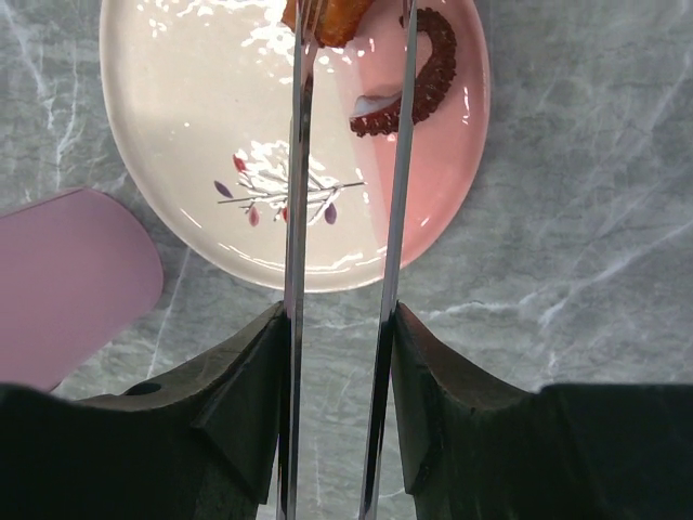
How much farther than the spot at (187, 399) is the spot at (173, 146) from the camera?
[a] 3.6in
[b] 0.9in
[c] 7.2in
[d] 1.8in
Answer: c
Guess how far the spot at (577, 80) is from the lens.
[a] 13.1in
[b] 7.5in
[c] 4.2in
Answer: b
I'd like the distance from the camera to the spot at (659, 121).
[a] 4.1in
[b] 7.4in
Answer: b
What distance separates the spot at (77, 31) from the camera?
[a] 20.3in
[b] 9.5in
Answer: b
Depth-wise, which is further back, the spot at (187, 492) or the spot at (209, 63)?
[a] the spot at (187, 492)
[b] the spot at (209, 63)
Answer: b
